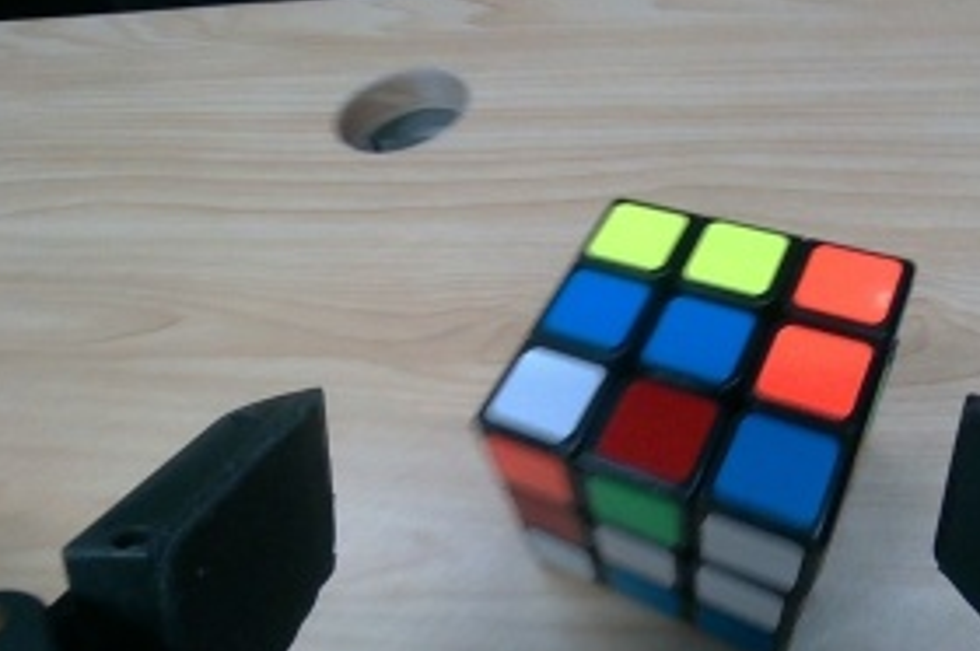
| breadth of the multicoloured plastic puzzle cube seen at column 677, row 411 | 0.053 meters |
| viewer distance to the multicoloured plastic puzzle cube seen at column 677, row 411 | 0.115 meters |
